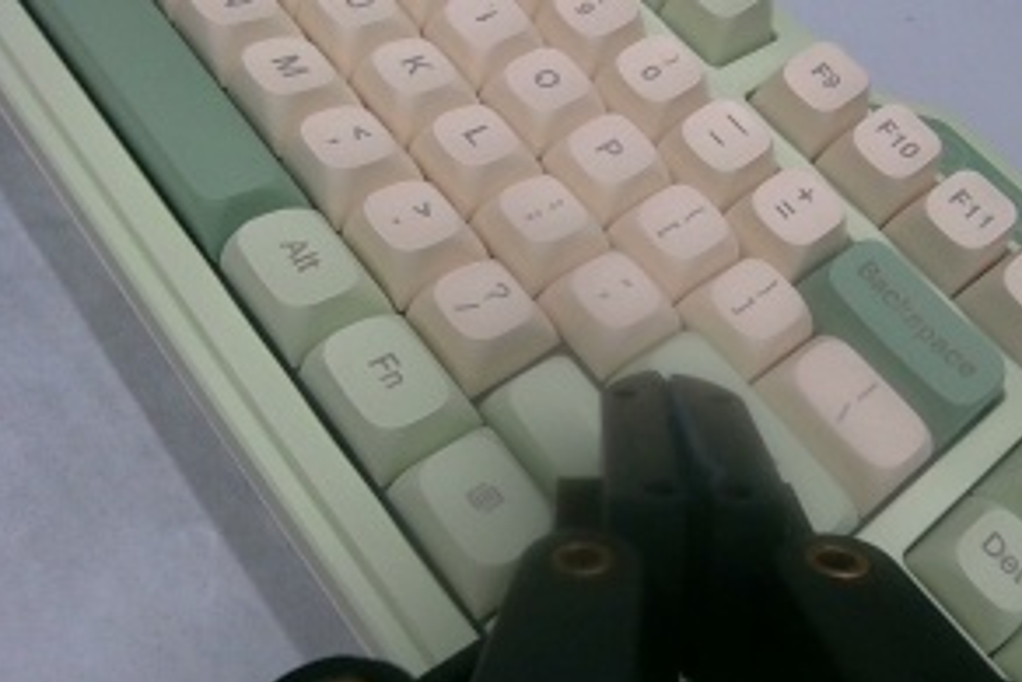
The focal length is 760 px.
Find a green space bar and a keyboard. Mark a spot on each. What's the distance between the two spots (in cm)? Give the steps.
Green space bar: pixel (222, 183), depth: about 11.7 cm
Keyboard: pixel (446, 211), depth: about 12.3 cm
Difference in the image plane: about 3.4 cm
Depth difference = 12.3 - 11.7 = 0.6 cm
Straight-line distance = sqrt(difference in the image plane^2 + depth difference^2) = sqrt(3.4^2 + 0.6^2) = 3.5 cm
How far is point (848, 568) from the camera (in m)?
0.072
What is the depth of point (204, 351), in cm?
11.3
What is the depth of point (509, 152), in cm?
13.0
